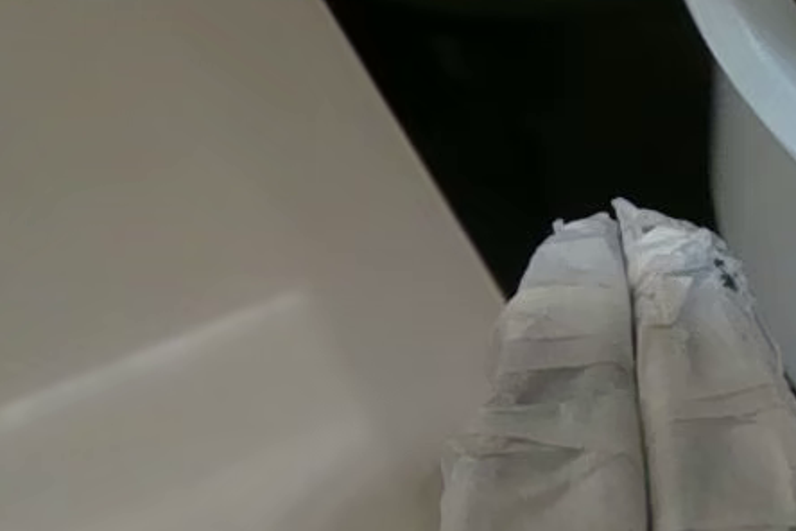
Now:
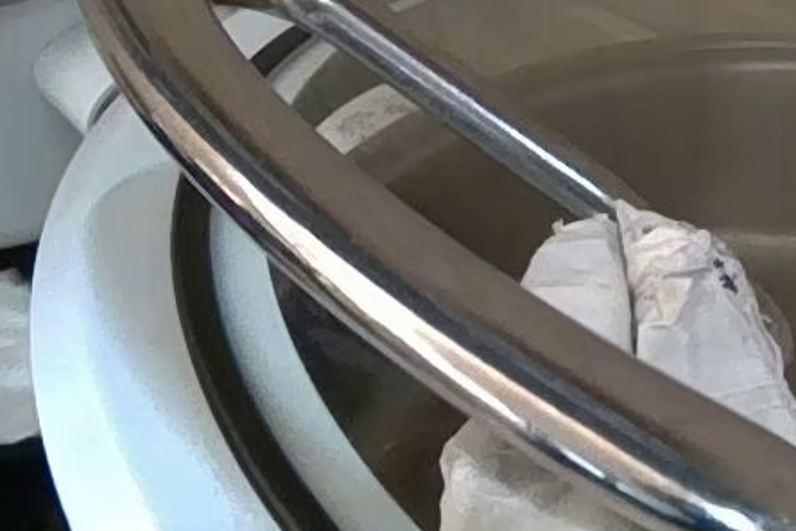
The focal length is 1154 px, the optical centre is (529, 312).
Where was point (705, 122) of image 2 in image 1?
out of view
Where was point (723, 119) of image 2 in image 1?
out of view
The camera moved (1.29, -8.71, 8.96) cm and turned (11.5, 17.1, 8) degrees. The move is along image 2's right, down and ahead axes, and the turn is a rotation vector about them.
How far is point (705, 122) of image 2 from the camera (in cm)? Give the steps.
Match in image 1: out of view, so can't triangulate
Estimated depth ≈ 32.4 cm
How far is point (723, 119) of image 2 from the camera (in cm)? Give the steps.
Match in image 1: out of view, so can't triangulate
Estimated depth ≈ 32.7 cm
